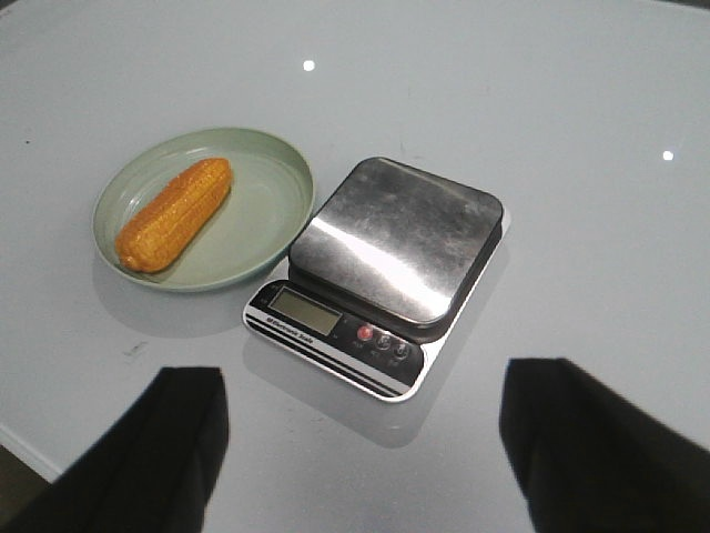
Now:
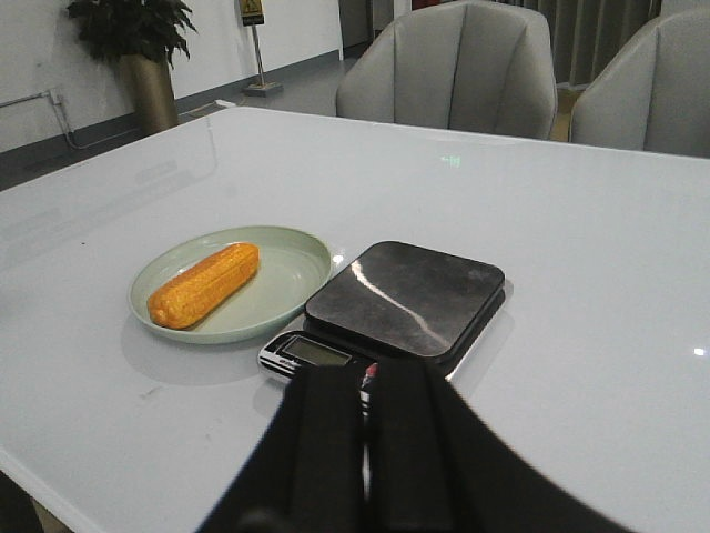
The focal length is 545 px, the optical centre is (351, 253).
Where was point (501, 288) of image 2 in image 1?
[500, 224]
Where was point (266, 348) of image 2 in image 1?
[251, 302]
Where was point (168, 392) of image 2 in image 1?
[152, 347]
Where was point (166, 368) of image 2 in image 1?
[147, 316]
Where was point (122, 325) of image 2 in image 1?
[91, 260]
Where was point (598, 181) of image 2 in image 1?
[610, 48]
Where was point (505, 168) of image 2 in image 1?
[506, 26]
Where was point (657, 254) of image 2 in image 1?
[666, 159]
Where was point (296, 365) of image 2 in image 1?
[285, 326]
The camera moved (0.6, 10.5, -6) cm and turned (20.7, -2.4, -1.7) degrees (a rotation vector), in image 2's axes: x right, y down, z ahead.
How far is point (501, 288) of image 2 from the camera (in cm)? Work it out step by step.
Match in image 1: (500, 224)
Lens distortion: small
With the camera's turn undone = (500, 224) rotated by (-20.7, 2.4, 1.7) degrees = (531, 433)
Shift in y = 433 - 288 = 145 px
Pixels from centre = 433 - 253 = 180 px
Depth = (focal length * move down - pixels from centre * move ahead) / shift = (545 * 10.5 - 180 * (-6)) / 145 = (5722.5 - (-1080)) / 145 = 6802.5 / 145 = 46.9 cm
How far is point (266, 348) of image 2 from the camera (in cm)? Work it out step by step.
Match in image 1: (251, 302)
Lens distortion: small
With the camera's turn undone = (251, 302) rotated by (-20.7, 2.4, 1.7) degrees = (261, 513)
Shift in y = 513 - 348 = 165 px
Pixels from centre = 513 - 253 = 260 px
Depth = (focal length * move down - pixels from centre * move ahead) / shift = (545 * 10.5 - 260 * (-6)) / 165 = (5722.5 - (-1560)) / 165 = 7282.5 / 165 = 44.1 cm
